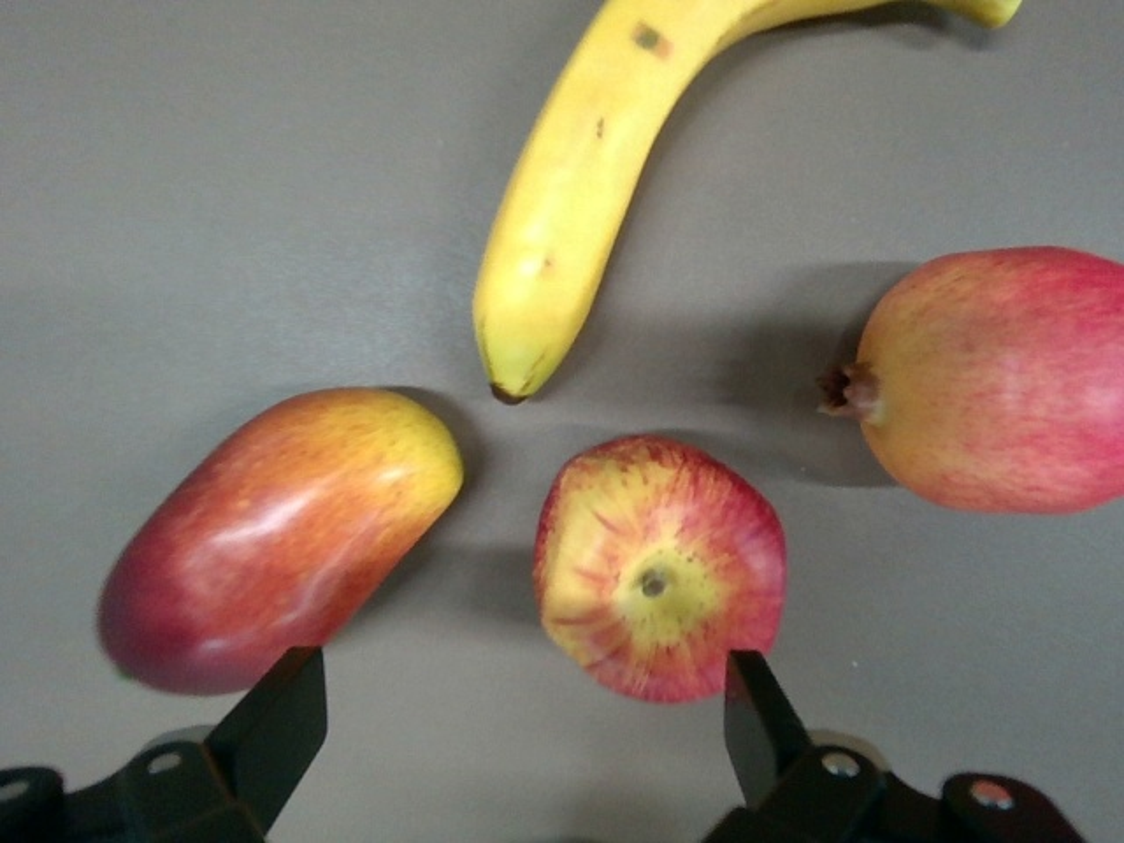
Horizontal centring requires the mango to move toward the right.
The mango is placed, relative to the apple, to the left in this shot.
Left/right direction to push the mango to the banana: right.
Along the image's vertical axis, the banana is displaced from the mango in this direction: up.
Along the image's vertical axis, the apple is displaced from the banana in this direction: down.
